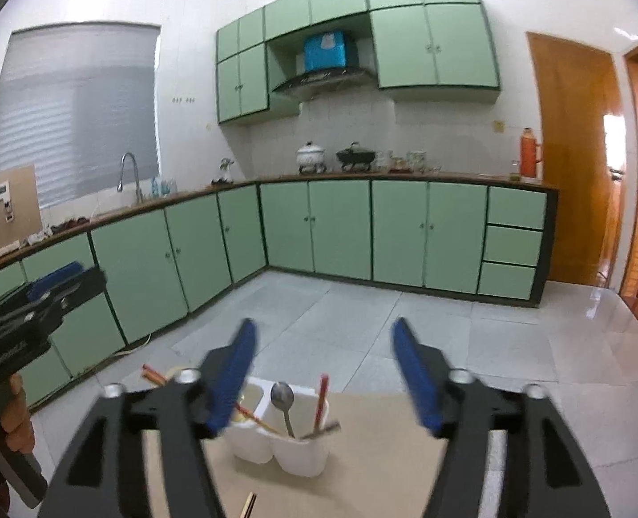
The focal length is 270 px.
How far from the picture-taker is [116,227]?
3.744ft

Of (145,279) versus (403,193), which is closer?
(145,279)

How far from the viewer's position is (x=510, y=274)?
1.363 m

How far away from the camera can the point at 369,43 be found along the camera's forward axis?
1694 mm

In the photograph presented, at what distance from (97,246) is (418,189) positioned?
1.816 m

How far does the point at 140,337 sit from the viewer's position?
4.302 ft

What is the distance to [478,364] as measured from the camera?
3.444 feet

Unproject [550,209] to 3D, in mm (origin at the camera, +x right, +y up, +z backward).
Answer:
(1303, 277, -1109)

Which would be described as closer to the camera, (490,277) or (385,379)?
(385,379)

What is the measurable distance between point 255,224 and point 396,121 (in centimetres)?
138.8

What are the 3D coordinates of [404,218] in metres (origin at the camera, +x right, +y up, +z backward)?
(0.522, 0.249, -1.612)

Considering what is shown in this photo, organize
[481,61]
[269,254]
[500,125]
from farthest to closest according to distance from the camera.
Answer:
1. [269,254]
2. [500,125]
3. [481,61]

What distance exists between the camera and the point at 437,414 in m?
0.075

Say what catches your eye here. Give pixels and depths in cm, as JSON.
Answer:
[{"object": "tan tabletop", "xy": [391, 455], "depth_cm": 30.6}, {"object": "metal spoon", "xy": [282, 398], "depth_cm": 29.9}, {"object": "red chopstick", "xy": [322, 402], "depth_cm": 22.0}, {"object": "white two-compartment utensil holder", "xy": [300, 455], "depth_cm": 26.0}]

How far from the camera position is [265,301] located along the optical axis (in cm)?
183.1

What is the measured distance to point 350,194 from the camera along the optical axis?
1741mm

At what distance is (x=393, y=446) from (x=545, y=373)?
44.06 inches

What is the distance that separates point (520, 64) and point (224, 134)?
2.632 m
